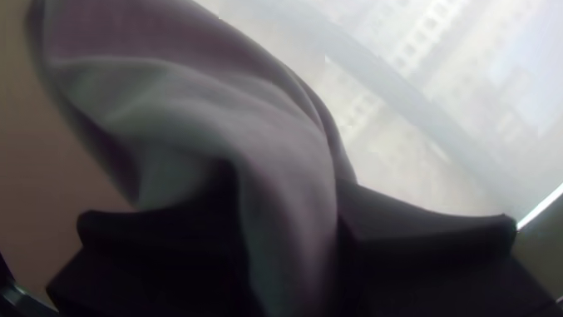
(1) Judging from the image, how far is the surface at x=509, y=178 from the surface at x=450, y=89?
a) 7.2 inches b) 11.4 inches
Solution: b
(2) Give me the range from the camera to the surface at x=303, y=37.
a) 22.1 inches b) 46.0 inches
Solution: a
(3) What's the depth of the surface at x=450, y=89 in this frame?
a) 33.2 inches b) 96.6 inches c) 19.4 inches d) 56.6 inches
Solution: c
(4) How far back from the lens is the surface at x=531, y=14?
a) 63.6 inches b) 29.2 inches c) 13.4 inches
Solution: c
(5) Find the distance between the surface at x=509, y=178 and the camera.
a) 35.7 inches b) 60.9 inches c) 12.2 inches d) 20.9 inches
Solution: d
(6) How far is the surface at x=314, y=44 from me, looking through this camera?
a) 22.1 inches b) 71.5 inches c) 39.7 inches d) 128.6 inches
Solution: a
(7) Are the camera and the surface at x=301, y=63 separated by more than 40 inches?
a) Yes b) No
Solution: b
